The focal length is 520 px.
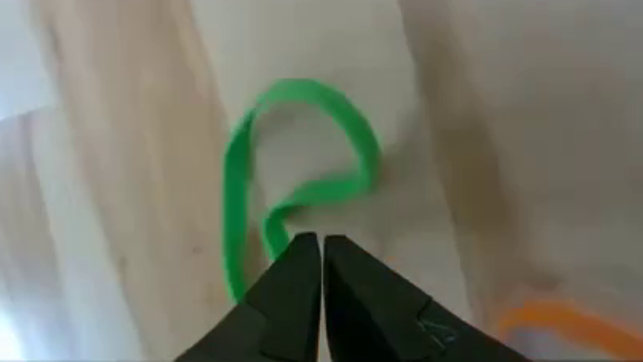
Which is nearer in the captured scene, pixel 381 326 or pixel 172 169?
pixel 381 326

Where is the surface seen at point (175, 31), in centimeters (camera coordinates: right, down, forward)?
(-3.3, -3.4, 11.4)

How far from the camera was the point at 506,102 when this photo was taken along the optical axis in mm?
104

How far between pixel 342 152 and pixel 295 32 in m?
0.027

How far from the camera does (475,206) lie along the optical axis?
0.110 meters

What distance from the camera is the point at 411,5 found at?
4.04 inches

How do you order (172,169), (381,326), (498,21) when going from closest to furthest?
(381,326), (498,21), (172,169)

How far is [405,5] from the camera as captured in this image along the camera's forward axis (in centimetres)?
10.3

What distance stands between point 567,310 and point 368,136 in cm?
5.4

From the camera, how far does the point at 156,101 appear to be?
0.119m

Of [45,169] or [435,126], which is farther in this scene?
[45,169]

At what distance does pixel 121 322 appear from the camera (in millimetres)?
138

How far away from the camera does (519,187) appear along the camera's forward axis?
0.108m

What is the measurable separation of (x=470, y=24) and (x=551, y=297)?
5.8cm

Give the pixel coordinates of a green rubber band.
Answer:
(293, 195)

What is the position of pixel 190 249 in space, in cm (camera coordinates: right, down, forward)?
(-3.3, 1.7, 12.8)

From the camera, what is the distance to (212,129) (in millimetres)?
118

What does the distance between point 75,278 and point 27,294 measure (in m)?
0.019
